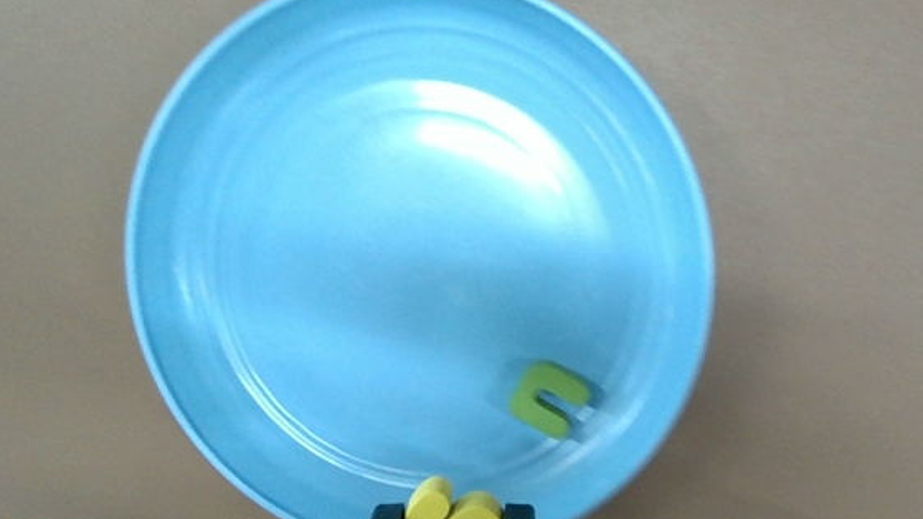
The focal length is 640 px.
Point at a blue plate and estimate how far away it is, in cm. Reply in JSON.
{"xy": [411, 192], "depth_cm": 22.6}
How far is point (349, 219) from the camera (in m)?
0.23
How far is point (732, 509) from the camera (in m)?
0.24
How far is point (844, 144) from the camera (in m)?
0.21
